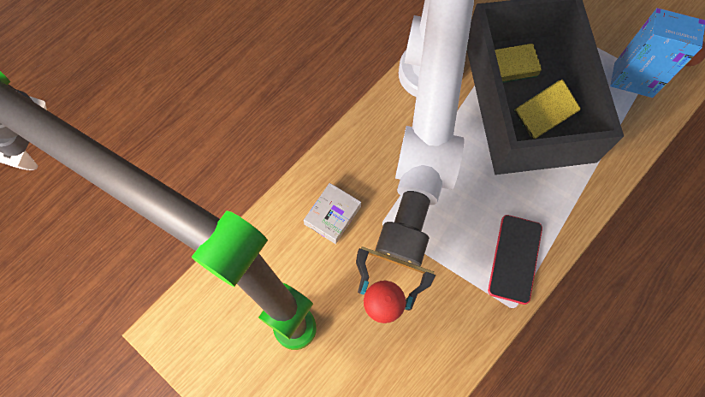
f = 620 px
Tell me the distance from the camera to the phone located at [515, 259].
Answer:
43.7 inches
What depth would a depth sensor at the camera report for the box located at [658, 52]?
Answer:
43.6 inches
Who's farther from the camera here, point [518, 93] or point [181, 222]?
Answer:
point [518, 93]
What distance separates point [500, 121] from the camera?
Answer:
43.3 inches
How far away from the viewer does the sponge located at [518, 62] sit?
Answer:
48.0 inches
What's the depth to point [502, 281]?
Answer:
43.2 inches
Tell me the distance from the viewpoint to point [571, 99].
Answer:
45.5 inches
